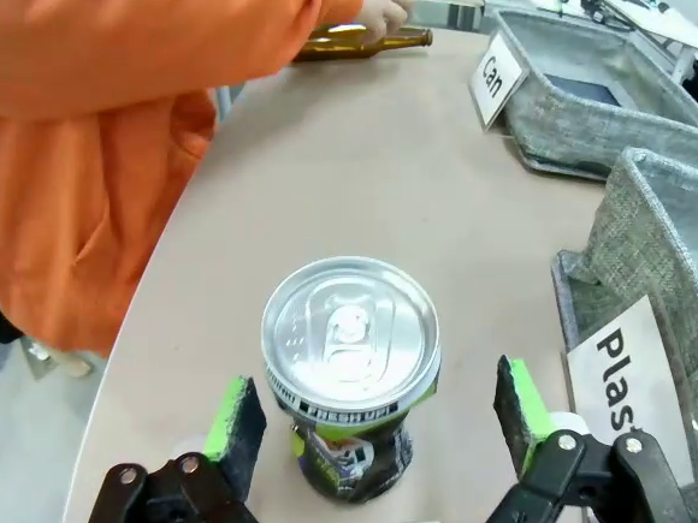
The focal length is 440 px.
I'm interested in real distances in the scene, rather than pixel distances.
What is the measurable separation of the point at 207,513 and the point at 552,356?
239mm

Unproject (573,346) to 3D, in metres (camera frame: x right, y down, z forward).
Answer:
(0.147, 0.056, 0.257)

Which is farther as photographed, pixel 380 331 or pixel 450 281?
pixel 450 281

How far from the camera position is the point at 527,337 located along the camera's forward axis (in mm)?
268

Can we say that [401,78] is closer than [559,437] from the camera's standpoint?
No

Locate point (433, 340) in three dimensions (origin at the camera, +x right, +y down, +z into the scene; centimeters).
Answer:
(2.5, 2.3, 12.4)

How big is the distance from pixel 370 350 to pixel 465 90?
0.459 meters

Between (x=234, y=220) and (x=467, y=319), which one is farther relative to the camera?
(x=234, y=220)

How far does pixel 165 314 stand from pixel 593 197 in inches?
14.86

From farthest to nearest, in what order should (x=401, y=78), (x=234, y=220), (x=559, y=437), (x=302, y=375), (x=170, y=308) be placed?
(x=401, y=78) → (x=234, y=220) → (x=170, y=308) → (x=302, y=375) → (x=559, y=437)

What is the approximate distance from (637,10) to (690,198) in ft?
5.868

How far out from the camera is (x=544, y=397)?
0.785ft

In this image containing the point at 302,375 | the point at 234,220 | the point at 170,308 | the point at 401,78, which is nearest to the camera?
the point at 302,375

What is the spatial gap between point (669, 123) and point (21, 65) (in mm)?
504

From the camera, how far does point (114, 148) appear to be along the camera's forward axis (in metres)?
0.320

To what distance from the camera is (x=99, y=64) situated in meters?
0.232

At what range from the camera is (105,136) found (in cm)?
31.1

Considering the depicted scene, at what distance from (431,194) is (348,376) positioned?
0.267m

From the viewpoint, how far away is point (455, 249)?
1.045ft

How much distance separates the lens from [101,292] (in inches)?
14.04

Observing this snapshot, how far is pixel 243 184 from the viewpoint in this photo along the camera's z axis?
36.5cm

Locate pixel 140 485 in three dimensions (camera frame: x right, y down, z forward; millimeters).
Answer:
(-52, 55, 90)

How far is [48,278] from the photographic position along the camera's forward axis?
0.320 meters
